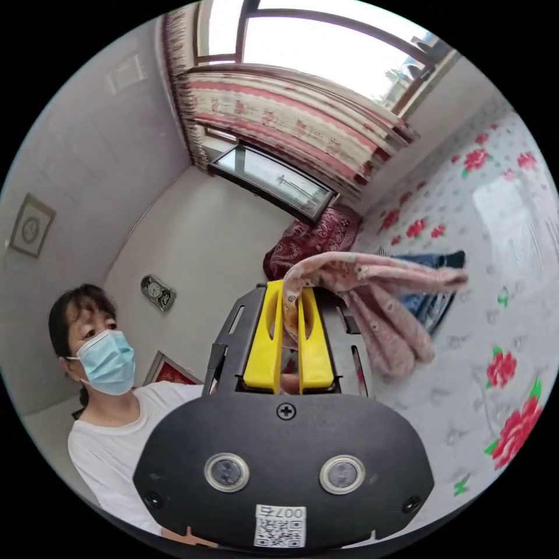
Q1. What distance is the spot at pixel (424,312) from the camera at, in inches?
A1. 14.6 in.

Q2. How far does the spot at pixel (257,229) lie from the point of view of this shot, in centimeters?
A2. 194.9 cm.

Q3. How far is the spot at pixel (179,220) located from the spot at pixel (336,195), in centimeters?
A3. 200.3 cm.

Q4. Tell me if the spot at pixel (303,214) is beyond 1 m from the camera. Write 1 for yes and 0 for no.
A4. 1

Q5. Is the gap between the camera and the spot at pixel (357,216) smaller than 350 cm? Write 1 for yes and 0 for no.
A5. 1

